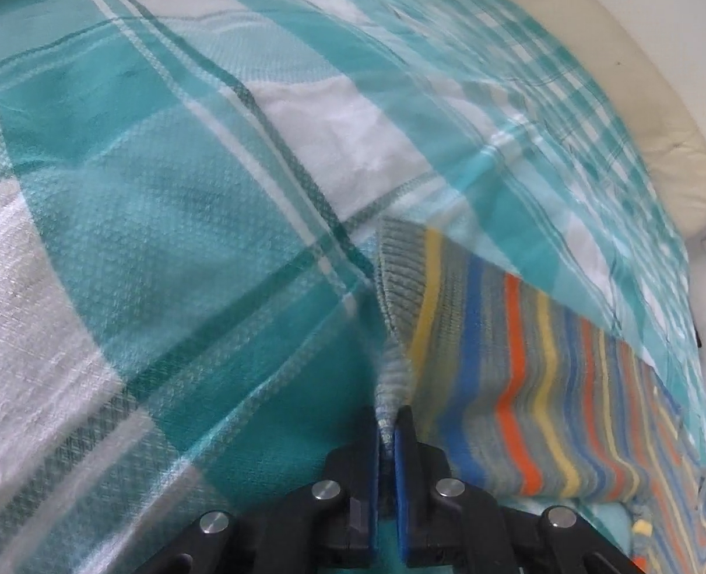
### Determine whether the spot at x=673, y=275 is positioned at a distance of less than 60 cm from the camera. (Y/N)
N

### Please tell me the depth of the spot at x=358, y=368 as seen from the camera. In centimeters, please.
Around 10.4 cm

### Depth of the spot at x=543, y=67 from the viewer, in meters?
Around 0.964 m

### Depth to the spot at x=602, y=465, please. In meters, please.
Around 0.142 m

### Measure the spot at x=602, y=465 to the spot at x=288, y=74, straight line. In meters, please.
Around 0.260 m

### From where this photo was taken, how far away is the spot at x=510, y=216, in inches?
Around 8.0 in

